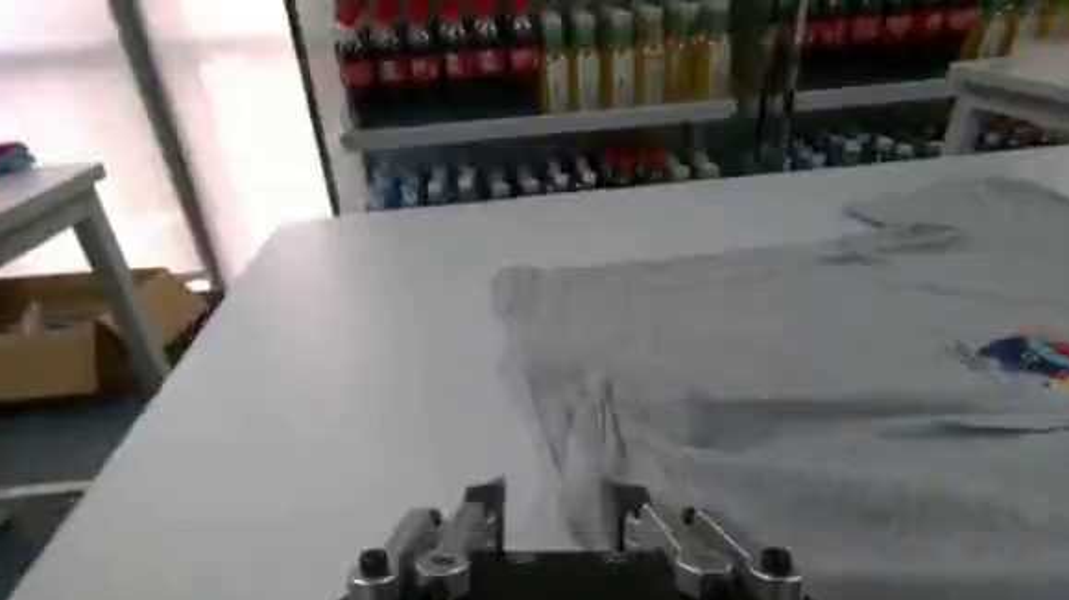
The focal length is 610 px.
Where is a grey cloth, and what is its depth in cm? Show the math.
Position in the image: (757, 381)
Opposite edges: (543, 436), (1065, 389)
Apparent size = √((1065 - 543)² + (436 - 389)²) = 524 px
Actual size ≈ 27.9 cm
Depth = focal length · actual size / apparent size = 610 · 27.9 / 524 = 32.5 cm
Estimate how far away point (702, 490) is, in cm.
27.0
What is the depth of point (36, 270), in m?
2.109
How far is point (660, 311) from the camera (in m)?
0.429
